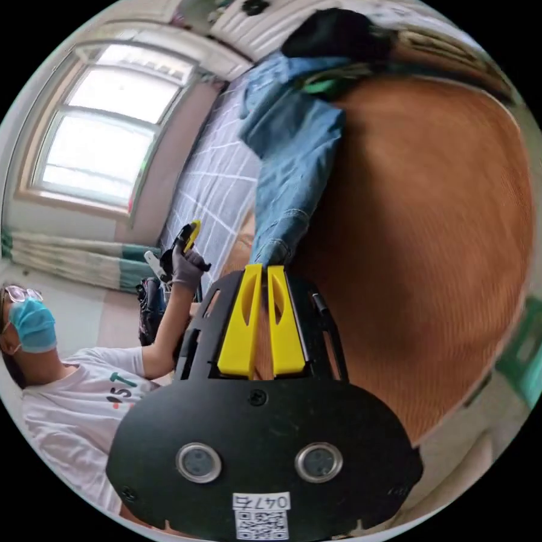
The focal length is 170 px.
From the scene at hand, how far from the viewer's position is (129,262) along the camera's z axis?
1485 mm

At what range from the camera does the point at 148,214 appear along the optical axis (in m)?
1.682

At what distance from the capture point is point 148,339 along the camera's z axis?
66.5 centimetres

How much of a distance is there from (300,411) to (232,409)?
0.021m

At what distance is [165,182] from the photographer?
163.9cm

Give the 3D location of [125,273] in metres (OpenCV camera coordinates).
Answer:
(-1.660, 0.029, 1.535)

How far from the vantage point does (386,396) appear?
204 millimetres

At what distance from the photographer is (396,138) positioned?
24.1 cm

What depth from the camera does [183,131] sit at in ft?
4.745

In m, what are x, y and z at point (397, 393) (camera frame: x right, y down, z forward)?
(0.213, 0.205, 0.193)

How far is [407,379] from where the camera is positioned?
0.623 feet

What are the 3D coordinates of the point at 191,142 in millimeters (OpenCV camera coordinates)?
(-951, -1527, 1557)

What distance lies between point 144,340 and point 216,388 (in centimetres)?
93.3

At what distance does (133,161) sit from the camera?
147.3 centimetres
